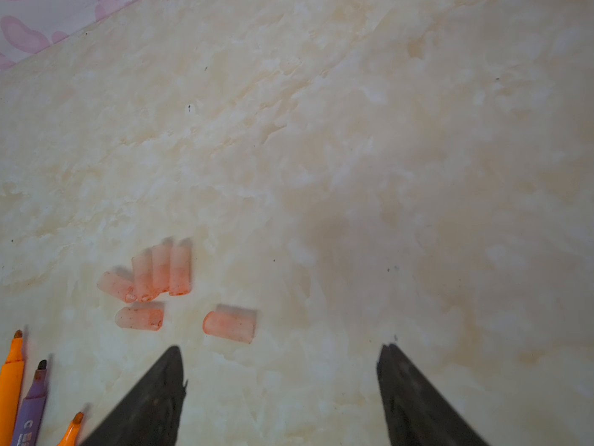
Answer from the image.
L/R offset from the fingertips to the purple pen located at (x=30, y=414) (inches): 8.0 to the left
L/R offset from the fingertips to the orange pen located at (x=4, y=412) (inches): 9.1 to the left
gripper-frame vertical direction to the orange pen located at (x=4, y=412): down
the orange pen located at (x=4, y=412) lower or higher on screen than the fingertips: lower
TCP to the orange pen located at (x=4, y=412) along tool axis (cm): 8.0
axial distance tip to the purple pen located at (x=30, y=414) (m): 0.074
